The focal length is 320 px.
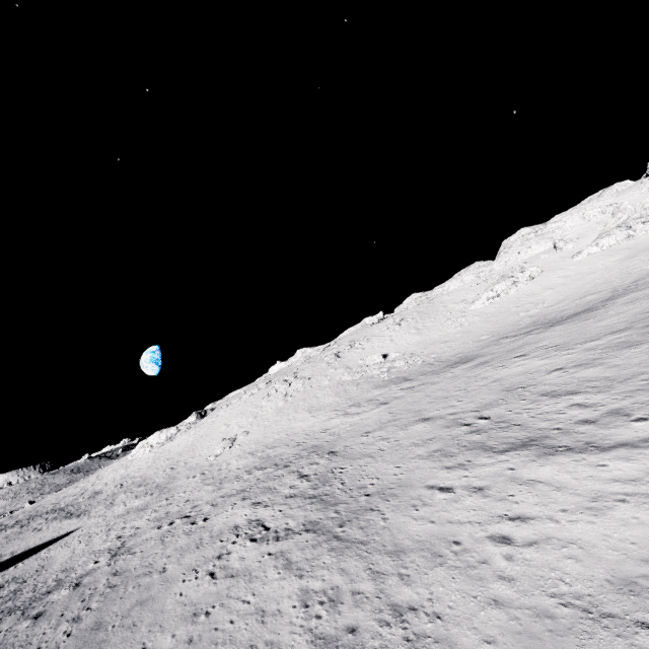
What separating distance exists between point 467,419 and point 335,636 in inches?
503

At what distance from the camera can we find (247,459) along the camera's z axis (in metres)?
30.9

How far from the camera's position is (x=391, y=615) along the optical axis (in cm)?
870

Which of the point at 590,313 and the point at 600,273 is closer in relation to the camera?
the point at 590,313

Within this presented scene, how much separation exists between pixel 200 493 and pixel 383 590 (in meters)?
21.7

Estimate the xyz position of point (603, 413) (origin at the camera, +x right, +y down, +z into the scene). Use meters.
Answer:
(11.79, 3.74, 13.70)

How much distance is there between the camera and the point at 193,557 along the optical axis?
1544 cm

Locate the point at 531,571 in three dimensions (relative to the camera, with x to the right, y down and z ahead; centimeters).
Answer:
(540, 643, 845)

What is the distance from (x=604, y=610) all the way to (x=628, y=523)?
2.82 meters

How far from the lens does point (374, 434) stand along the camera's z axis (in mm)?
22109

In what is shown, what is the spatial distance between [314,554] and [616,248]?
2132 inches

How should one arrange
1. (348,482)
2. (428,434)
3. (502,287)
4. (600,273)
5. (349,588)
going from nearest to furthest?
1. (349,588)
2. (348,482)
3. (428,434)
4. (600,273)
5. (502,287)

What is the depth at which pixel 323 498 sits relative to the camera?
16.2 metres

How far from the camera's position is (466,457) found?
1474cm

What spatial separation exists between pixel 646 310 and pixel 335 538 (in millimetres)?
25245

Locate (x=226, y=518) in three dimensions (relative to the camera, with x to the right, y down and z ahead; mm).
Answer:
(-5588, 11090, 18531)

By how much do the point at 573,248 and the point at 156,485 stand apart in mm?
66052

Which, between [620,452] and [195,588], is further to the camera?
[195,588]

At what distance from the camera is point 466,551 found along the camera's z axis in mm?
9836

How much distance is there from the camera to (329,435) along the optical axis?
26.7 metres

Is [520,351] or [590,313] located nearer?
[520,351]

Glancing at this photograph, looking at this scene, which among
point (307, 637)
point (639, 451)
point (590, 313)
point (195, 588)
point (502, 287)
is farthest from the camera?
point (502, 287)

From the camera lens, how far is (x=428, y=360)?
126ft
